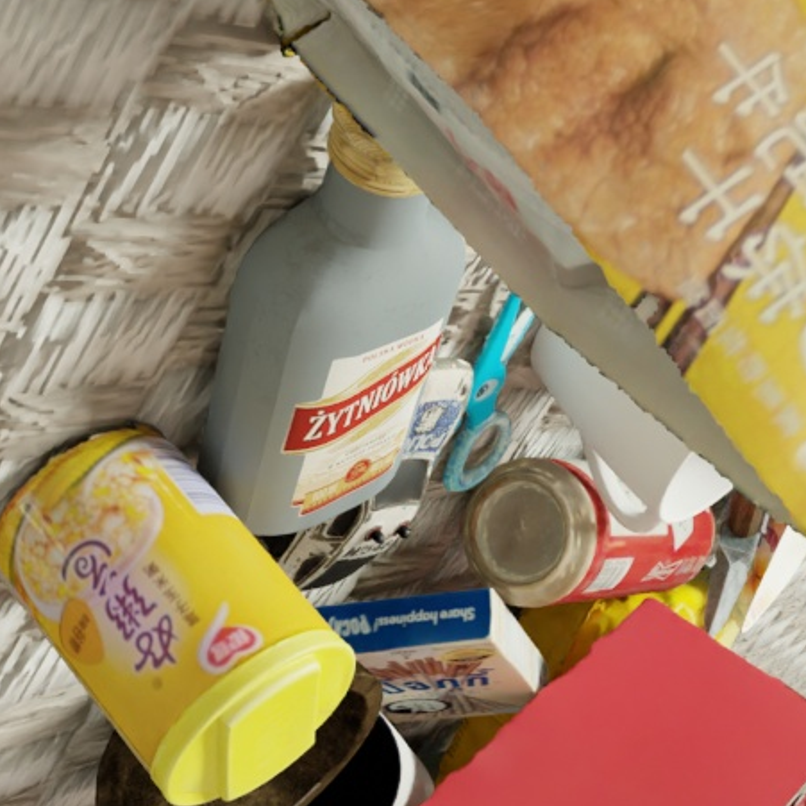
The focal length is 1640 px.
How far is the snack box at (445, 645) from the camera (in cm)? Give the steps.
Edges: (320, 608), (544, 682)
True size ≈ 11.0 cm
Size in the image = √((544 − 320)² + (682 − 608)²) = 236 px
Distance from the camera = focal length × true size / size in the image = 1640 × 11.0 / 236 = 76.4 cm
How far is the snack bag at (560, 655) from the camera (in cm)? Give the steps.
Edges: (441, 755), (710, 595)
True size ≈ 18.2 cm
Size in the image = √((710 − 441)² + (755 − 595)²) = 313 px
Distance from the camera = focal length × true size / size in the image = 1640 × 18.2 / 313 = 95.4 cm
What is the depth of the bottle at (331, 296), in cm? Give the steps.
Edges: (391, 159), (257, 536)
True size ≈ 12.3 cm
Size in the image = √((391 − 257)² + (536 − 159)²) = 400 px
Distance from the camera = focal length × true size / size in the image = 1640 × 12.3 / 400 = 50.4 cm
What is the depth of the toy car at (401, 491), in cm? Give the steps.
Edges: (472, 373), (284, 571)
True size ≈ 10.2 cm
Size in the image = √((472 − 284)² + (571 − 373)²) = 273 px
Distance from the camera = focal length × true size / size in the image = 1640 × 10.2 / 273 = 61.3 cm
